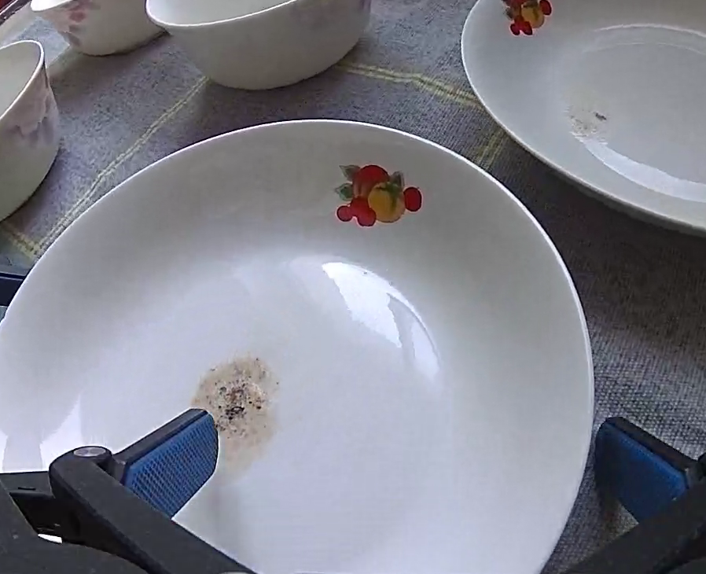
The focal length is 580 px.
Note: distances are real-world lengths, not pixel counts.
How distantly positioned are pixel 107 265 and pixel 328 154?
0.286 feet

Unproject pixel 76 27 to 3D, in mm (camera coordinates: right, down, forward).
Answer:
(-161, -146, 286)

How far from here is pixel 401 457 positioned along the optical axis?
15.2 centimetres

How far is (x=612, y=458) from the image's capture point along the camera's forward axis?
12.1cm

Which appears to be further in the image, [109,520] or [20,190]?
[20,190]

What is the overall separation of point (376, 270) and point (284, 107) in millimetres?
109

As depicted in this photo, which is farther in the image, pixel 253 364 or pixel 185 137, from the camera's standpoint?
pixel 185 137

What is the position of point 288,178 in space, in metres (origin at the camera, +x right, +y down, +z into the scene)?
(-0.022, -0.037, 0.200)

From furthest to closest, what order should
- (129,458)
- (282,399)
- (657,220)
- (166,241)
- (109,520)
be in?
(166,241)
(282,399)
(657,220)
(129,458)
(109,520)

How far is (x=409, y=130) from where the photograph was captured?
0.231 m

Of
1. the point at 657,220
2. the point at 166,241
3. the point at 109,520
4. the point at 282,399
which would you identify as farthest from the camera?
the point at 166,241

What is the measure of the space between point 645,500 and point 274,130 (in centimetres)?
16.1

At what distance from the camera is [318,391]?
0.554 ft

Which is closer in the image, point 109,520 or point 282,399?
point 109,520

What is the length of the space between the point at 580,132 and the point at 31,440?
222 mm

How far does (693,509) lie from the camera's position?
0.067 metres

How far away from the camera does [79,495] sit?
0.252 ft

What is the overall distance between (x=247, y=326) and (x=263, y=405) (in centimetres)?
2.9

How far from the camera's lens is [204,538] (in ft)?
0.493

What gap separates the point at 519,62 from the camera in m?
0.222

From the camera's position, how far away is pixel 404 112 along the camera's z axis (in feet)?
0.772

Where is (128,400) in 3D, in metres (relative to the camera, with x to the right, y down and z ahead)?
(-0.074, 0.037, 0.180)

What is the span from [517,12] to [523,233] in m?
0.132
